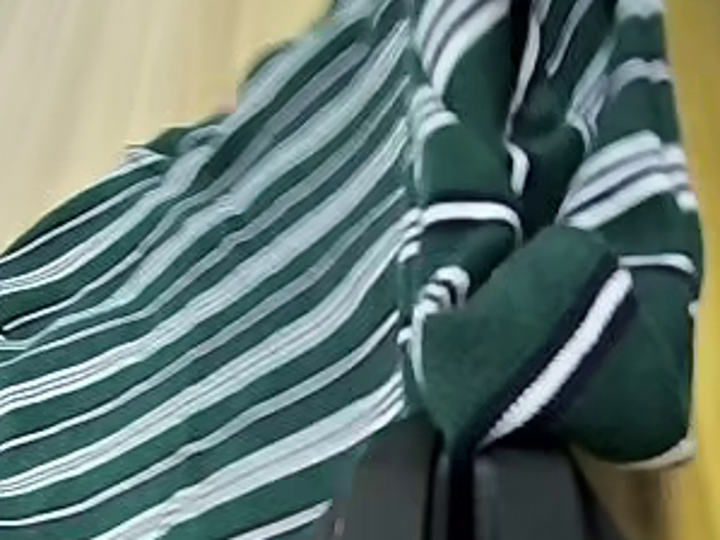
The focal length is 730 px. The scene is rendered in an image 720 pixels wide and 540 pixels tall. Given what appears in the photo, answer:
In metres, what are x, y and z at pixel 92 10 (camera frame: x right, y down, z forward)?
(-0.179, -0.173, 0.545)

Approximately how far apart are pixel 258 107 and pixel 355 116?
67mm

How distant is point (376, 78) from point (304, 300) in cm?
9.2

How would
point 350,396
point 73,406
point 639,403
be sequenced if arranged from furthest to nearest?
point 73,406 → point 350,396 → point 639,403

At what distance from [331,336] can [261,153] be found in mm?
119

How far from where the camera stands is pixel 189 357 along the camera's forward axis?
260 mm

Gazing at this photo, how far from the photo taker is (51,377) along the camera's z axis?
0.32m

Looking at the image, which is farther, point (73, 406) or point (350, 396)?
point (73, 406)

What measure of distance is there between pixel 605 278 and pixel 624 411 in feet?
0.05

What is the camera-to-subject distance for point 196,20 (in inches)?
16.32

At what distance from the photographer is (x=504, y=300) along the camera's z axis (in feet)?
0.28

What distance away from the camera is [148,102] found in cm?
40.4

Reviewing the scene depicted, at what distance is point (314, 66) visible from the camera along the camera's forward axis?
0.30 meters

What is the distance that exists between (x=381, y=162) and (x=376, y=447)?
13.8cm

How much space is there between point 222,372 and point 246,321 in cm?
1.9

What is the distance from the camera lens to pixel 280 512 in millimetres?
177

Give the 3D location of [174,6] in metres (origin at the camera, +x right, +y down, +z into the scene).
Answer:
(-0.103, -0.148, 0.450)

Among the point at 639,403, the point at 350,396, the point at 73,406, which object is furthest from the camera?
the point at 73,406

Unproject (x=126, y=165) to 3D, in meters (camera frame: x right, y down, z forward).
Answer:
(-0.113, -0.050, 0.380)

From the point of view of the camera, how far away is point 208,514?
0.20 metres

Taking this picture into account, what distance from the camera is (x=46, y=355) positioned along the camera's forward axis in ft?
1.10
